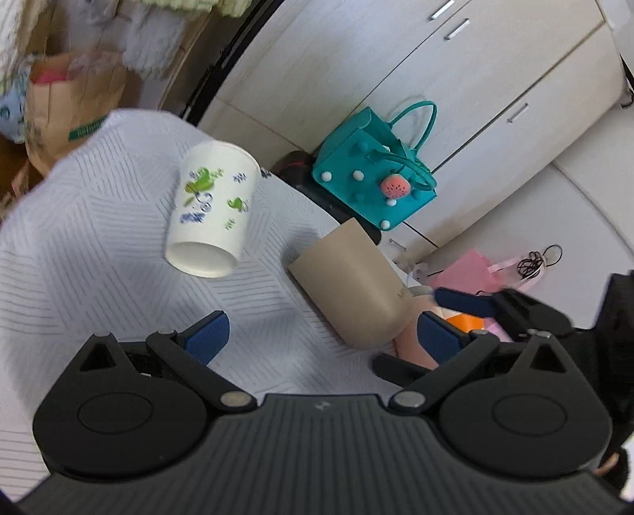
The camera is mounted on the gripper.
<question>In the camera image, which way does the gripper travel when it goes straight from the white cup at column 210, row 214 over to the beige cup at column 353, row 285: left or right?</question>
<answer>right</answer>
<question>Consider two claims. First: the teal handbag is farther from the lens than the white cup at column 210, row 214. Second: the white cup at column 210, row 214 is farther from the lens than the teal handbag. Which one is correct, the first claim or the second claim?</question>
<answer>the first claim</answer>
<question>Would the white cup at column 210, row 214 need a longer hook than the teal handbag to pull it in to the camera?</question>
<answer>no</answer>
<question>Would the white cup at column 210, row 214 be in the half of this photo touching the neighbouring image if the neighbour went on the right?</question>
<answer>no</answer>
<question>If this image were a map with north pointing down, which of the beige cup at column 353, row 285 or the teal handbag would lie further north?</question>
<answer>the beige cup</answer>
